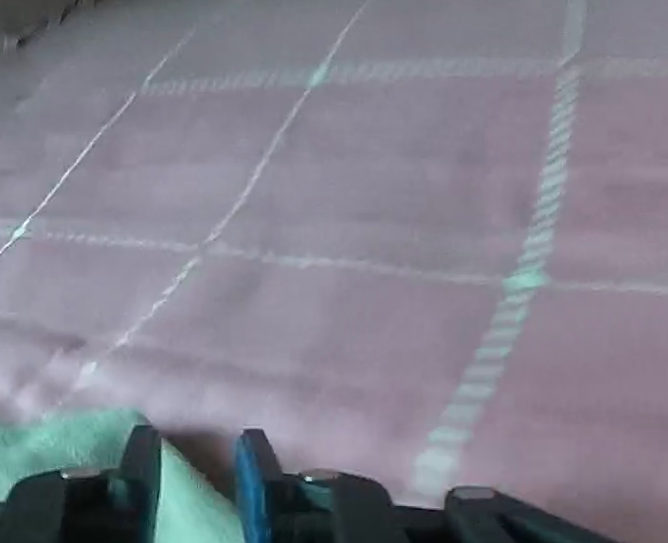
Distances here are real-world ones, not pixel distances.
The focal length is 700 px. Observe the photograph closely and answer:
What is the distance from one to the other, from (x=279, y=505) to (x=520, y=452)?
0.351 feet

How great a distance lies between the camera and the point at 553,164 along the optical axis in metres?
0.286

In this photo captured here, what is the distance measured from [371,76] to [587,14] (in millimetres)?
138

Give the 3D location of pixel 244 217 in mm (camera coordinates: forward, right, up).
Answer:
(313, -39, 24)

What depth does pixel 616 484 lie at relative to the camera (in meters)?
0.168

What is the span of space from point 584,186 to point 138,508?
0.226 metres

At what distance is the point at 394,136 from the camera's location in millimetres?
335

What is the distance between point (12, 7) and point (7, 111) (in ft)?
1.331

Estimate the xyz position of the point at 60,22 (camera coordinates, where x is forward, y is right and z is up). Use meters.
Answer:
(0.754, -0.310, 0.295)

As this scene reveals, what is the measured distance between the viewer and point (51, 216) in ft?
1.211

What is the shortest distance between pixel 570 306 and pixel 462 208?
71 mm

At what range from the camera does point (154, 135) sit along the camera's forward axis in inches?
16.21

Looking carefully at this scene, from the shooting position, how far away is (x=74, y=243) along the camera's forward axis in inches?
13.37

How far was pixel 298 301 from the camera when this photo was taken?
10.20 inches

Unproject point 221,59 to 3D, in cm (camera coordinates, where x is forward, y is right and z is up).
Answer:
(48.0, -7.5, 14.8)

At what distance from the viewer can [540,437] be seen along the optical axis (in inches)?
7.38

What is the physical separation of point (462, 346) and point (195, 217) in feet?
0.503

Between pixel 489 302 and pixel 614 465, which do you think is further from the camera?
pixel 489 302

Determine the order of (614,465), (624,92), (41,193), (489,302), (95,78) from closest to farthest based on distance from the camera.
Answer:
(614,465) → (489,302) → (624,92) → (41,193) → (95,78)

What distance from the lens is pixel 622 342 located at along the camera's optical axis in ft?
0.675

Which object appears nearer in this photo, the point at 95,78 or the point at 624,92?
the point at 624,92

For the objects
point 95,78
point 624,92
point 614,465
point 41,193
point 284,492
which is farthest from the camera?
point 95,78

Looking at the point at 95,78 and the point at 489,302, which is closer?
the point at 489,302
